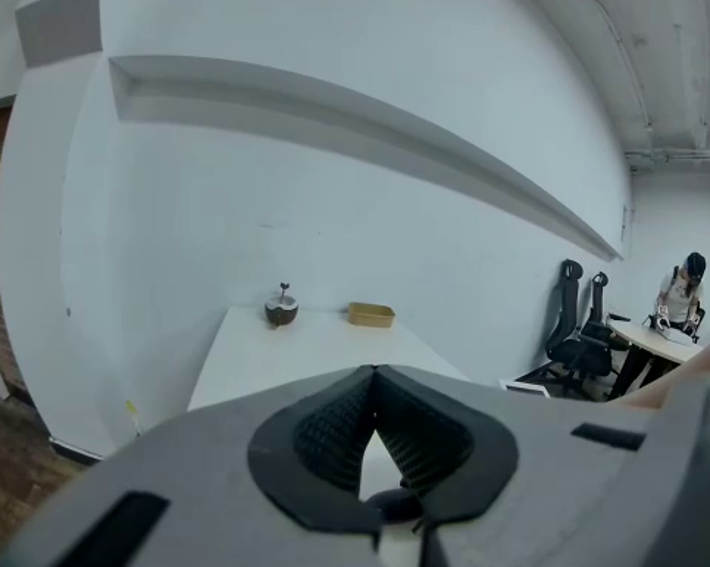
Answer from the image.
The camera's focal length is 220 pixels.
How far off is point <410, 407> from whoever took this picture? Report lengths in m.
Point <410, 407> sits about 0.080 metres away.

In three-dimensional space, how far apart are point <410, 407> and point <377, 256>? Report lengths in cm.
Roughly 79.8 centimetres.

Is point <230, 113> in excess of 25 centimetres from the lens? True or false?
true

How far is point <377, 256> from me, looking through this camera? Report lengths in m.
Estimated at 0.861 metres.

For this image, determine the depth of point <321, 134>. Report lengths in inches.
It's roughly 26.2 inches from the lens.

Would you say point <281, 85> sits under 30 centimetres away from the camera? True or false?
false

